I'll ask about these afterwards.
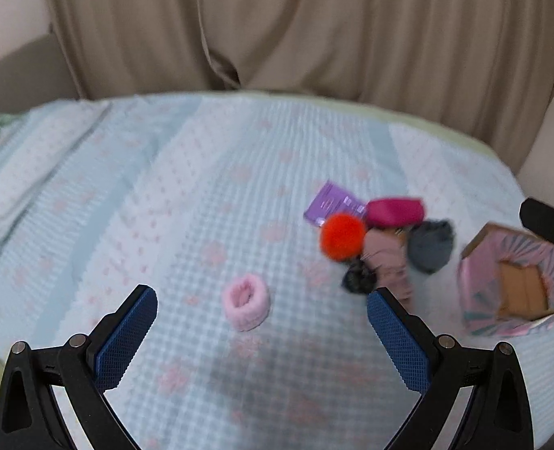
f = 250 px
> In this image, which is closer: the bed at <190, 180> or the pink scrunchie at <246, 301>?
the pink scrunchie
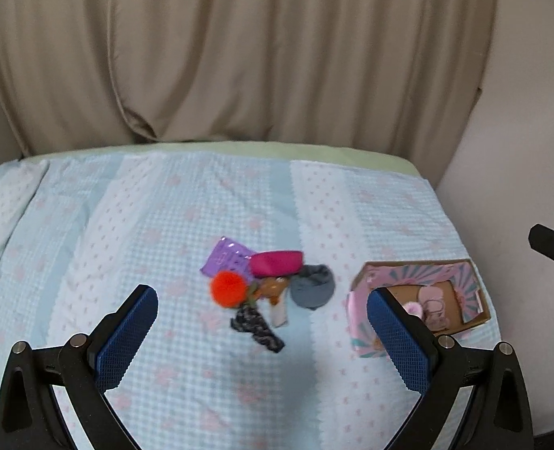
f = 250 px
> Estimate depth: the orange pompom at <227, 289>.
46.4 centimetres
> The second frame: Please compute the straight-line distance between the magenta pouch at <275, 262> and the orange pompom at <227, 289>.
10.8 centimetres
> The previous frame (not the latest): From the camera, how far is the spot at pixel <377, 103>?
75.7 centimetres
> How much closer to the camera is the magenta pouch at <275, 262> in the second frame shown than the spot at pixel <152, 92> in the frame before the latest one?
31.9 centimetres
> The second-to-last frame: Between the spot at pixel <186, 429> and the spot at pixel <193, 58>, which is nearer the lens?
the spot at pixel <186, 429>
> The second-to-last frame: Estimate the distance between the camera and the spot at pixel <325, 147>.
68.1 centimetres
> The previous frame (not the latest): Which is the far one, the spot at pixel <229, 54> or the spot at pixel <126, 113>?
the spot at pixel <126, 113>
